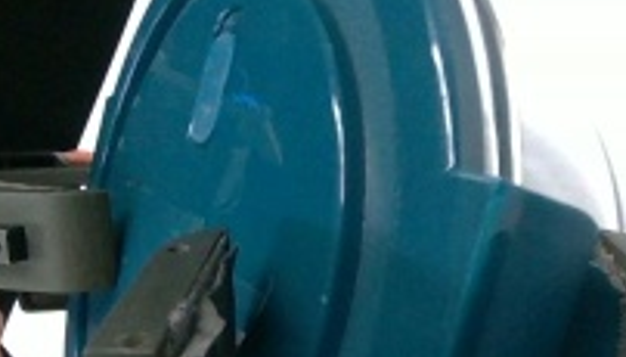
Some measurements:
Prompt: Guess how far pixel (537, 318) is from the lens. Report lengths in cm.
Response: Pixel (537, 318) appears at a camera distance of 7.5 cm.

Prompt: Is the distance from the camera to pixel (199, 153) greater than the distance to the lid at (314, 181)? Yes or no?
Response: yes

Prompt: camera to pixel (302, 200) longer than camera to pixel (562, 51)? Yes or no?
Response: no

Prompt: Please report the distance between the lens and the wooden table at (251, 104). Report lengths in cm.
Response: No wooden table in view, so I can't say.

